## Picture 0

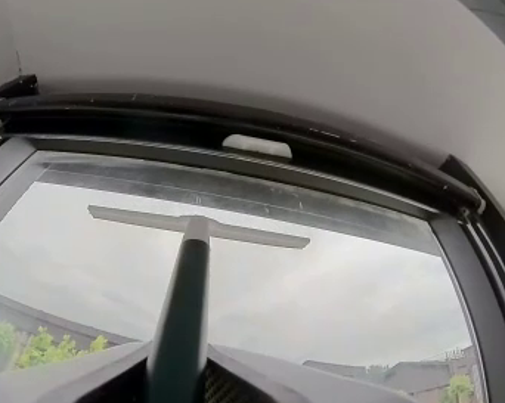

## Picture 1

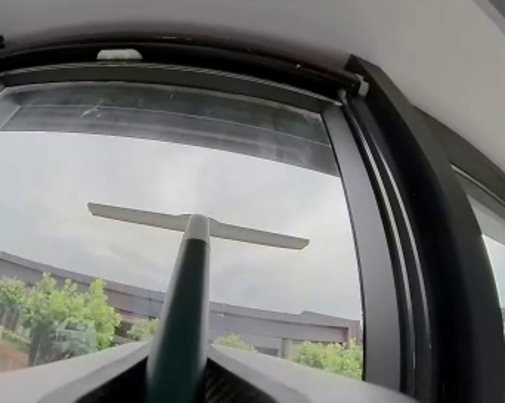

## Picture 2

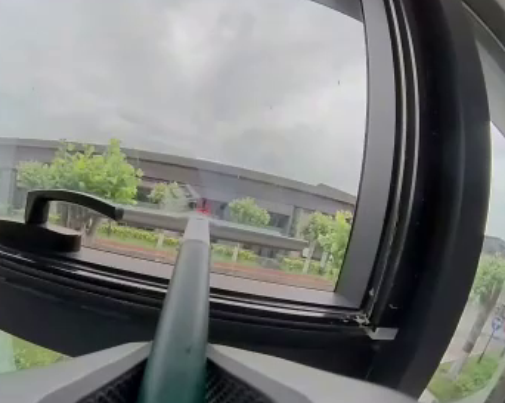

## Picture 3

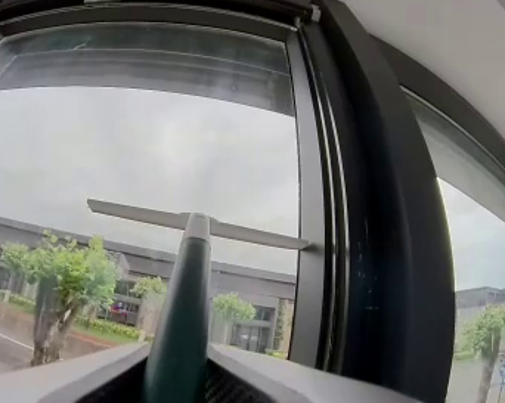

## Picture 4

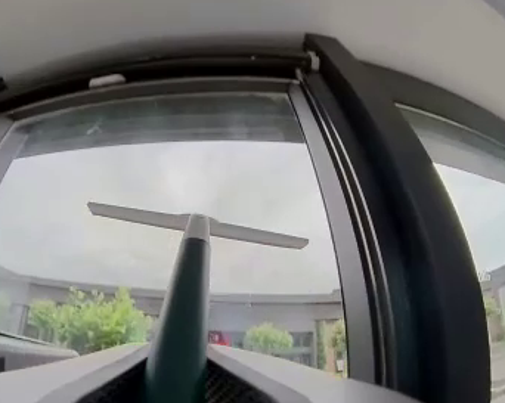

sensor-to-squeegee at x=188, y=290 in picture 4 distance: 98 mm
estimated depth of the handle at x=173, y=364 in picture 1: 68 mm
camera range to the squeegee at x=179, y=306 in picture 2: 90 mm
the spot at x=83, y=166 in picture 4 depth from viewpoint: 383 mm
